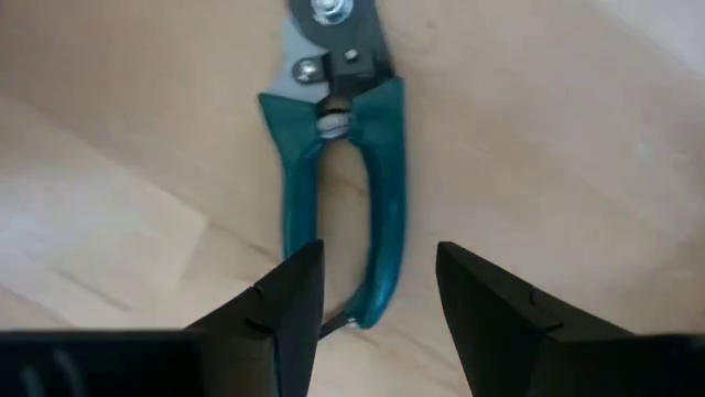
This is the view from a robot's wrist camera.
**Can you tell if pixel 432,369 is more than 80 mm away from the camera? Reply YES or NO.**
YES.

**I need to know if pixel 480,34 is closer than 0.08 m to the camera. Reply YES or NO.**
NO.

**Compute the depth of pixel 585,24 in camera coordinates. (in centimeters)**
Its depth is about 11.3 cm.

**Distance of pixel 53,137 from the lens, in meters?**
Looks like 0.146 m.

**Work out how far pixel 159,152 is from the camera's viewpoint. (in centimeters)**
It's about 14.3 cm away.

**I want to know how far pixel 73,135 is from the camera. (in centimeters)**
Maybe 14.5 cm.

